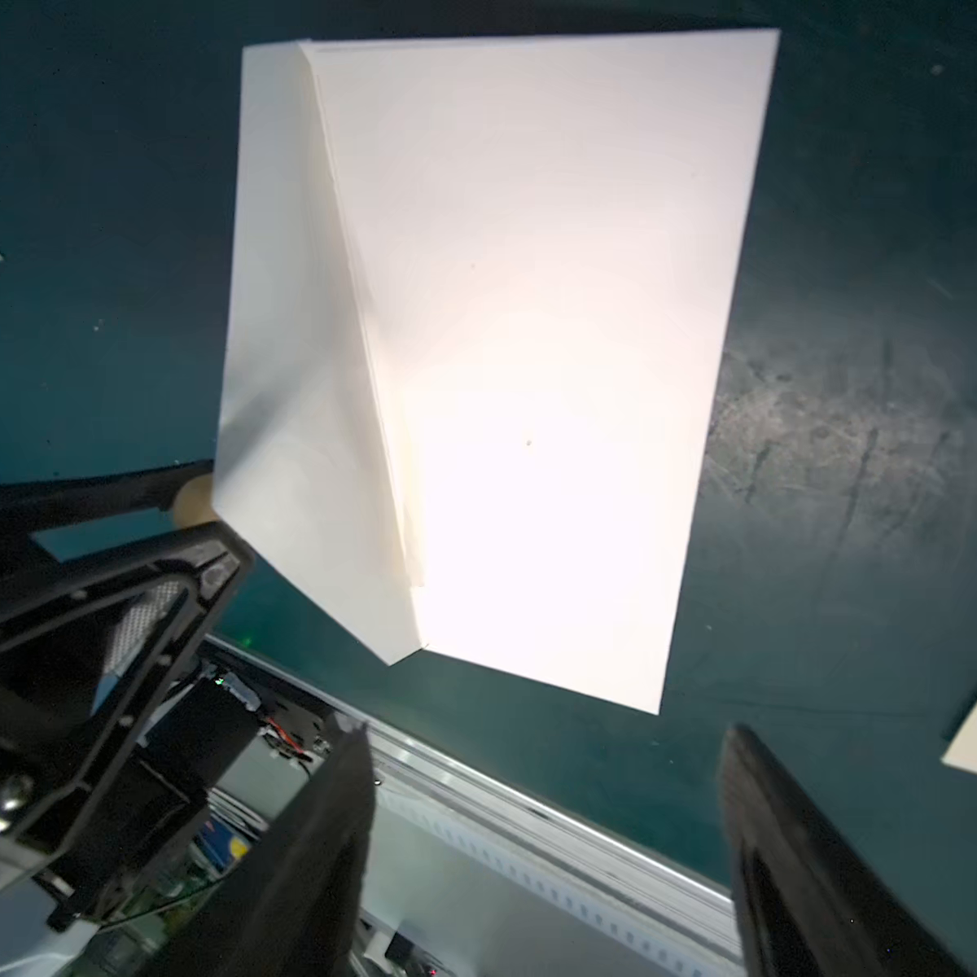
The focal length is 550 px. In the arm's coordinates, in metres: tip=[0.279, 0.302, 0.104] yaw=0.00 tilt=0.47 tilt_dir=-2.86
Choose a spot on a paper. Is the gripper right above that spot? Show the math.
Paper: pixel (494, 198)
Going straight down, the gripper lands at: (676, 470)
Gap right in the picture: about -0.058 m
Gap up in the picture: about 0.067 m
Picture right, in the arm's axes = (cos(yaw), sin(yaw)) = (cos(0.00), sin(0.00)) = (1.000, 0.000)
Picture up, in the arm's axes = (-sin(yaw), cos(yaw)) = (0.000, 1.000)
Move = gap right * picture right + gap up * picture up = -0.058 * (1.000, 0.000) + 0.067 * (0.000, 1.000) = (-0.058, 0.067) m
Target = tip + move = (0.279, 0.302) + (-0.058, 0.067) = (0.221, 0.369) m
Length of the move = sqrt((-0.058)^2 + 0.067^2) = 0.089 m
Lined up (within 0.02 m)? 0.089 >= 0.02, so no
